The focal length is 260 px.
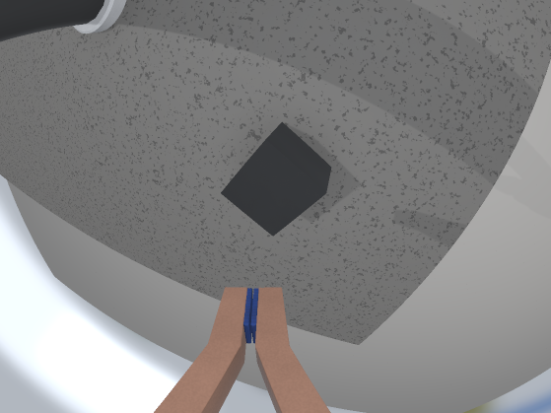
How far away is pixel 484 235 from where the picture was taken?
1.151 metres

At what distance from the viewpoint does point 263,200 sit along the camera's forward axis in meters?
0.205

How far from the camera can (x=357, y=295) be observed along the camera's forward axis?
30.7cm

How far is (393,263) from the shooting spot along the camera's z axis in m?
0.263

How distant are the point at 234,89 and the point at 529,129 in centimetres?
140.4

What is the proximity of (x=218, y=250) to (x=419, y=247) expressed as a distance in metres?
0.242

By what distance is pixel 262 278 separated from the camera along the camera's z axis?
33.5 cm

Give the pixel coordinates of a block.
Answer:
[279,180]

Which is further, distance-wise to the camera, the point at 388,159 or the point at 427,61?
the point at 388,159

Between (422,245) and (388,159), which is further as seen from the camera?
(422,245)

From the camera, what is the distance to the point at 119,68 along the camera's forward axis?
0.217 metres

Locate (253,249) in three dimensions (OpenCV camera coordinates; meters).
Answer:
(-0.026, 0.052, 0.308)

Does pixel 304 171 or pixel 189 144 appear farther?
pixel 189 144

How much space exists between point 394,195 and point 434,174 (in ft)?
0.137

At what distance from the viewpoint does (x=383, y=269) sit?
0.892ft

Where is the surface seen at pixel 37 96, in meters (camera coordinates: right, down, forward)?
(-0.383, -0.181, 0.267)

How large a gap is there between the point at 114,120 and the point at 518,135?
41.9 centimetres

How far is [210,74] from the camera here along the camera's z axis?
0.203m
